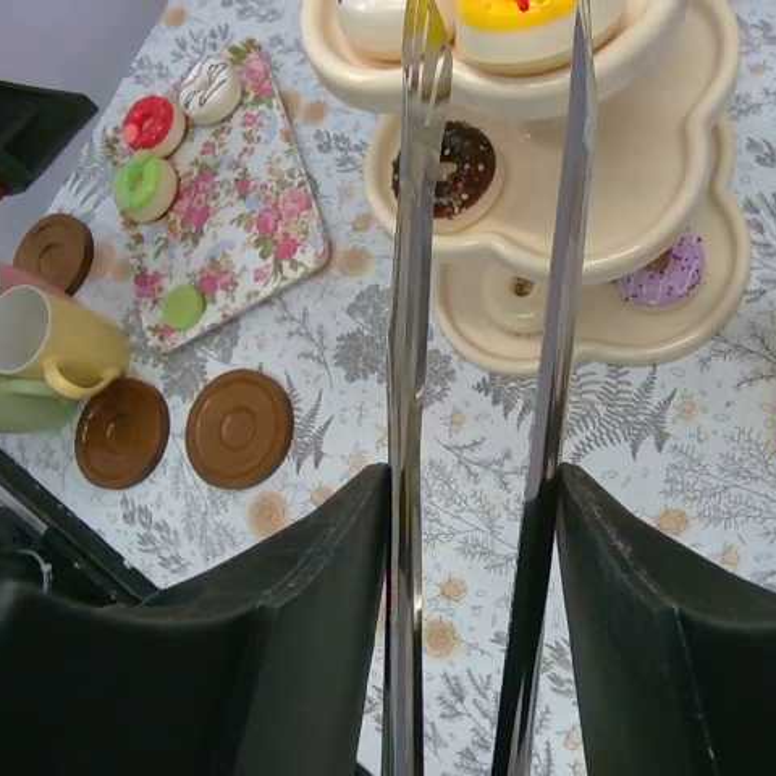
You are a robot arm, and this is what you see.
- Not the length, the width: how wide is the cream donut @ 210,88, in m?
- 0.068 m
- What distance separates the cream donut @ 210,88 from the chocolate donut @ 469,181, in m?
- 0.425 m
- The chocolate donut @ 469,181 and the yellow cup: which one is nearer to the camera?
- the chocolate donut
